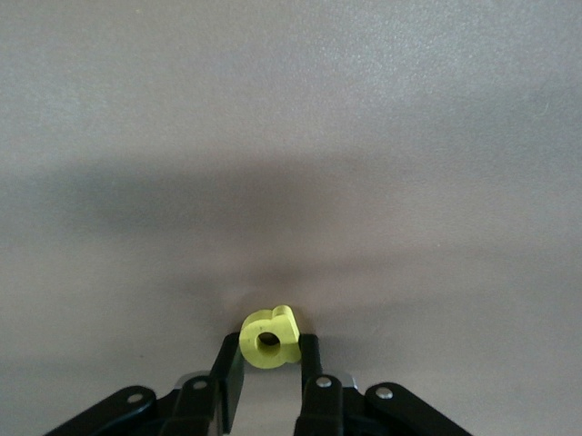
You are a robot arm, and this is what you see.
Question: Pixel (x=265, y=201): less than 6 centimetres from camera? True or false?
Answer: False

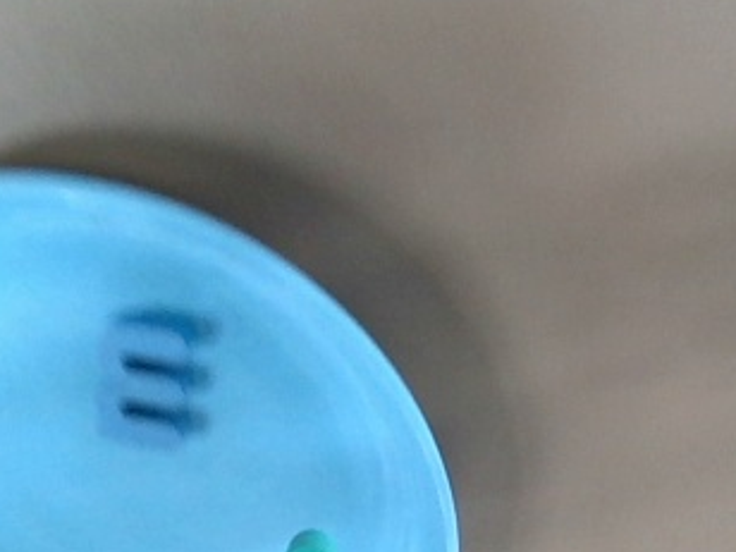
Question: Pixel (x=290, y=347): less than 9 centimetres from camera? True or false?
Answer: False

